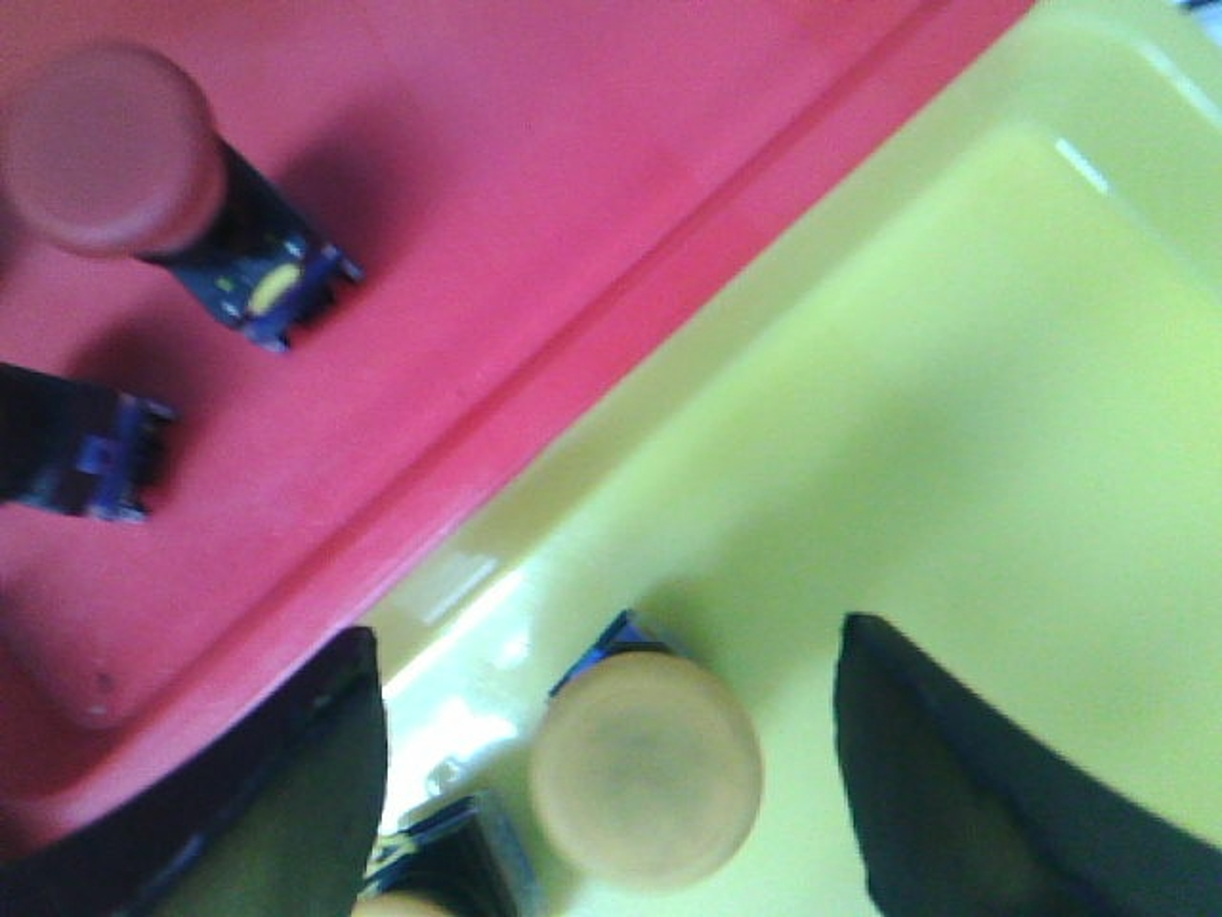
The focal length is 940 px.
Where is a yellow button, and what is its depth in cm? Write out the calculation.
Pixel: (644, 770)
Edge pixels: (550, 700), (740, 843)
Size in the image = √((740 − 550)² + (843 − 700)²) = 238 px
Physical size ≈ 3.8 cm
Distance from the camera = focal length × physical size / size in the image = 940 × 3.8 / 238 = 15.0 cm
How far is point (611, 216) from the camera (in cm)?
24.2
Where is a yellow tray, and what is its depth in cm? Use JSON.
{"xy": [955, 421], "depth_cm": 22.9}
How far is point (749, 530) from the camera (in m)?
0.23
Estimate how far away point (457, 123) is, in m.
0.25
